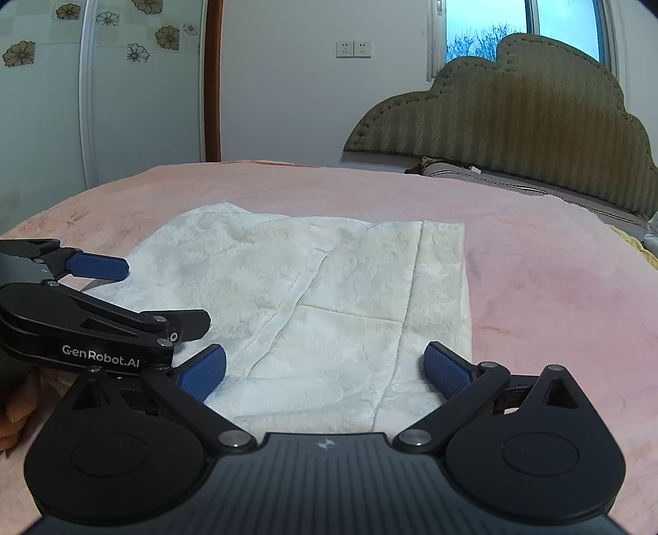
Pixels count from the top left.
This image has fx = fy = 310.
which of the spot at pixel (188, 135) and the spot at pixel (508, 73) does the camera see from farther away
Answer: spot at pixel (188, 135)
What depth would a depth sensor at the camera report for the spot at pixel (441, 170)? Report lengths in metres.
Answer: 1.113
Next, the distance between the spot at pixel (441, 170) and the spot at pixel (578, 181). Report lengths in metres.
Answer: 0.786
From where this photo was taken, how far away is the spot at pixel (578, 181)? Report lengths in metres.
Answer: 1.082
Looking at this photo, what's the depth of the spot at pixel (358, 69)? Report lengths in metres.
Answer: 1.219
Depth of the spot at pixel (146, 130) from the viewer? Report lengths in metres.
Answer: 1.068
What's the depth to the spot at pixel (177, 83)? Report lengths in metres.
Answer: 1.164
